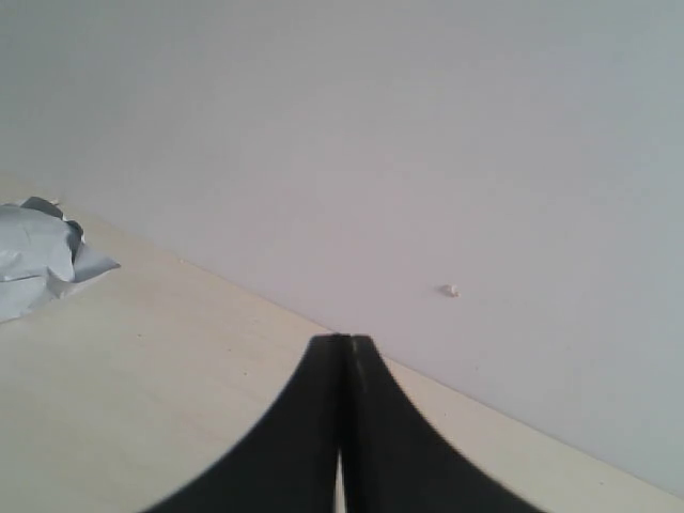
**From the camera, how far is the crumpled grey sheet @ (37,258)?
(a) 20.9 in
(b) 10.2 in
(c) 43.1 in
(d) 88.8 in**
(a)

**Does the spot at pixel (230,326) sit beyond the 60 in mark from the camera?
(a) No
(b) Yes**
(a)

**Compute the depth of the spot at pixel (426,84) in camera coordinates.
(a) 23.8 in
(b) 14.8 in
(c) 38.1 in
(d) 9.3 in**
(a)

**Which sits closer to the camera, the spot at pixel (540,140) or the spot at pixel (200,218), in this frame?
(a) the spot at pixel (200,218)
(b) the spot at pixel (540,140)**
(b)

